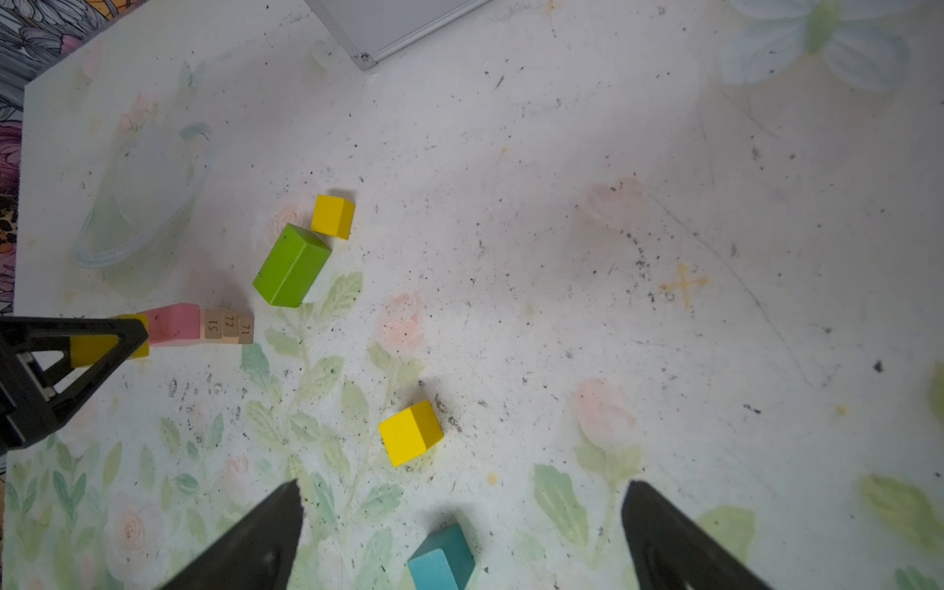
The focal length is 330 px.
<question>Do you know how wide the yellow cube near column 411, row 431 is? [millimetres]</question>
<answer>Approximately 39 millimetres.</answer>
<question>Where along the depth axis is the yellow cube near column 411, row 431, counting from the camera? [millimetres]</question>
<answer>225 millimetres from the camera.</answer>
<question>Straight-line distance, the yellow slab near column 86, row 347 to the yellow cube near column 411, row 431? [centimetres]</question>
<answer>The distance is about 25 centimetres.</answer>
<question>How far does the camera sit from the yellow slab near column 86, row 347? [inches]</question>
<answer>Around 10 inches.</answer>
